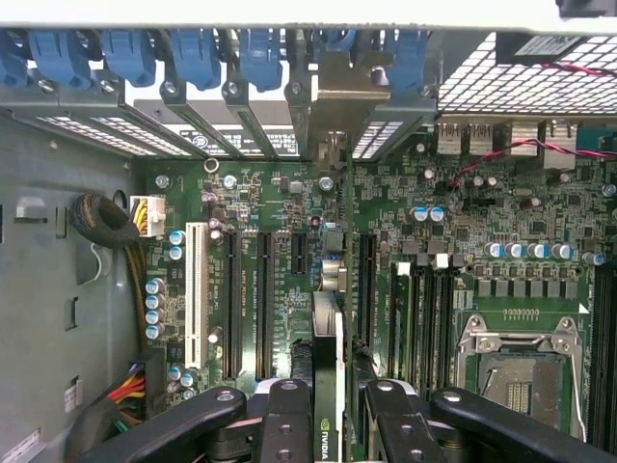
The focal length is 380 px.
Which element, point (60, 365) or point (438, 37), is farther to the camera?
point (60, 365)

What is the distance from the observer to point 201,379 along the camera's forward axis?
9.25 inches

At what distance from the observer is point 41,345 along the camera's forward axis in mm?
158

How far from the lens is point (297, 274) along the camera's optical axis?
230 millimetres

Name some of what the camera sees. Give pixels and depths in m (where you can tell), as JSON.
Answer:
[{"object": "thin dark gpu card", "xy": [328, 333]}, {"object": "green motherboard", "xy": [275, 193], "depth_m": 0.232}]

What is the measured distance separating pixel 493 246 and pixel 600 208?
7.1 cm

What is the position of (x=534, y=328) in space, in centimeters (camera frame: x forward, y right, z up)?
(23.0, 13.9, -5.7)

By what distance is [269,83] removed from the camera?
0.115m

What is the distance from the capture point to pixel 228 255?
230 millimetres

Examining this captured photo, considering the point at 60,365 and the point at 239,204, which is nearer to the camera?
the point at 60,365

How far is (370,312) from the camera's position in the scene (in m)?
0.231

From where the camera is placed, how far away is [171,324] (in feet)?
0.769

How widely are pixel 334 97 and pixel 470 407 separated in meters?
0.095

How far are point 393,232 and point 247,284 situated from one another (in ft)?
0.310

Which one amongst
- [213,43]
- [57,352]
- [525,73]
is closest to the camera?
[213,43]

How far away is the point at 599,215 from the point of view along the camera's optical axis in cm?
22.8

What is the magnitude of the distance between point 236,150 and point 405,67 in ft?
0.395

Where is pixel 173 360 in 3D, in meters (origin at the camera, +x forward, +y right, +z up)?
(0.233, -0.083, -0.077)
